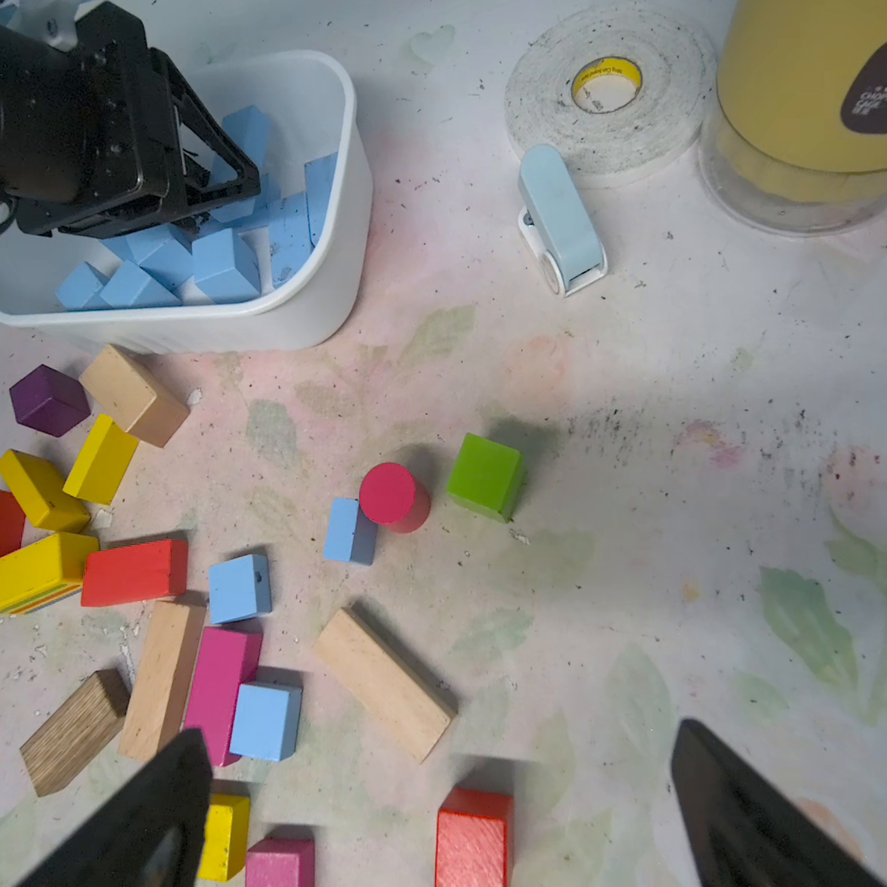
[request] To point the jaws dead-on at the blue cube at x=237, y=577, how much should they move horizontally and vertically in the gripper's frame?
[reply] 10.7 cm left; 8.8 cm down.
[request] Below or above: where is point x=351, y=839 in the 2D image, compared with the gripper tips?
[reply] Below.
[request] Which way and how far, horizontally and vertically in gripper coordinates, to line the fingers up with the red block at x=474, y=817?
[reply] 1.7 cm right; 12.6 cm down.
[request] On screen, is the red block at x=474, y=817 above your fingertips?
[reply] No.
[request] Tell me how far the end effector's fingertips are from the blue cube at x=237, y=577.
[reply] 20.7 cm.
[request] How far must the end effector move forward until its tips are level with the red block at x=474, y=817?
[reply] 5.9 cm.
